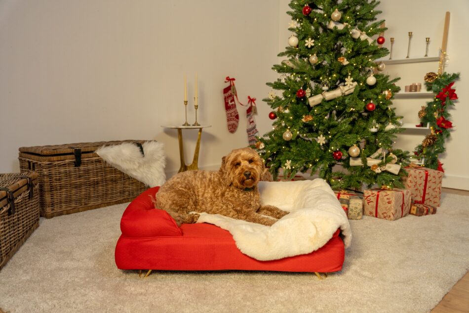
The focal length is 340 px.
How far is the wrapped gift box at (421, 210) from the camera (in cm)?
313.7
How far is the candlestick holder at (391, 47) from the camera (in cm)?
447.3
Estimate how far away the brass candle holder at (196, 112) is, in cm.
408.2
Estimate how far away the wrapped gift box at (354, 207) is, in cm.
298.2
